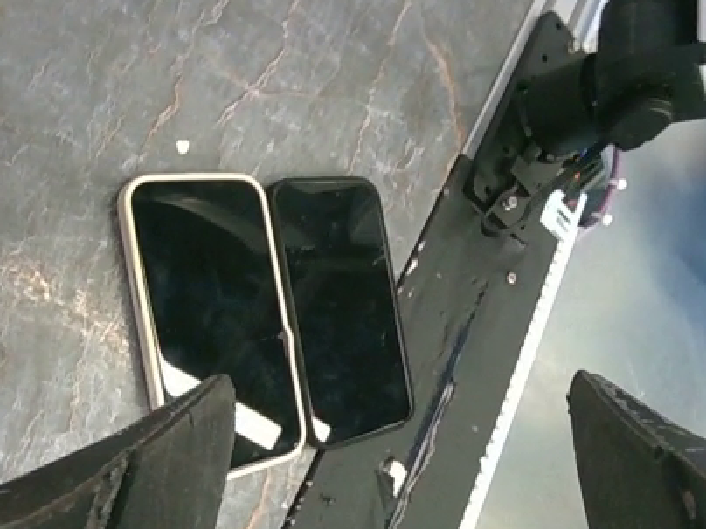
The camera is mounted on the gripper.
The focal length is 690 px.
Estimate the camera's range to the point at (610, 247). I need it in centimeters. Roughly 56.7 cm from the viewpoint.
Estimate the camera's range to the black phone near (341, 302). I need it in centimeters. Roughly 38.8 cm from the viewpoint.
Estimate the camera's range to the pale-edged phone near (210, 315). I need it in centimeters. Roughly 34.2 cm from the viewpoint.
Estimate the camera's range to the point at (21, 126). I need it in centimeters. Roughly 31.7 cm from the viewpoint.
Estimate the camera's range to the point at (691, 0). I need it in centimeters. Roughly 39.1 cm from the viewpoint.
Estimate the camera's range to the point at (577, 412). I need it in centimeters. Roughly 13.2 cm from the viewpoint.
